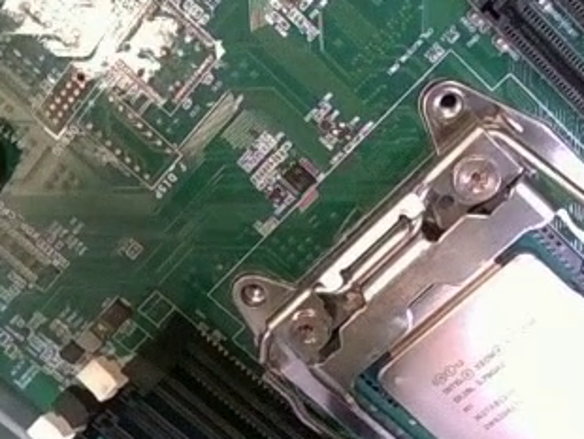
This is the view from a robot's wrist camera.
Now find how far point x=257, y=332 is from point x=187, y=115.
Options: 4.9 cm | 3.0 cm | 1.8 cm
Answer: 4.9 cm
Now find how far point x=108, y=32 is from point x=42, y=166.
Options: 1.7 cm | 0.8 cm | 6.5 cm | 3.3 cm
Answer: 3.3 cm
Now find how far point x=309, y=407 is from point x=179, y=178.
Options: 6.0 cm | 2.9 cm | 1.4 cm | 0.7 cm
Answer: 6.0 cm
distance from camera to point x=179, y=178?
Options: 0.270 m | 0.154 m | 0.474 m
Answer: 0.154 m
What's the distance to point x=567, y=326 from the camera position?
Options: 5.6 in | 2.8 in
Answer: 5.6 in
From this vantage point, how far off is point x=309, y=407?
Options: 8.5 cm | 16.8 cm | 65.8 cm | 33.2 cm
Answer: 16.8 cm
